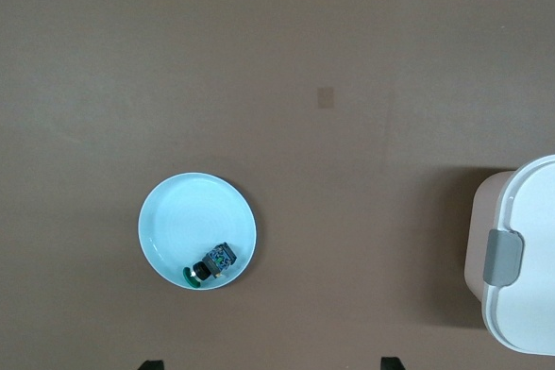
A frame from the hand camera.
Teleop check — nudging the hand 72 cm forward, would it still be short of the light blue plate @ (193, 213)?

no

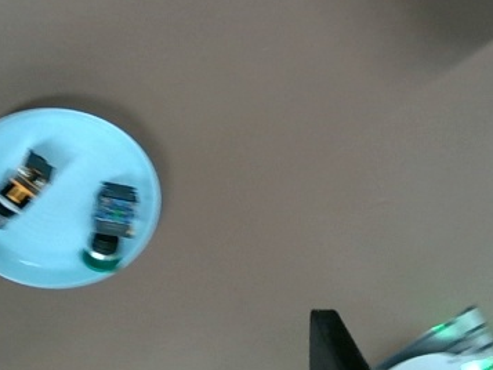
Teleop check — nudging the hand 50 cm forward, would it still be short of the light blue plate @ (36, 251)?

no

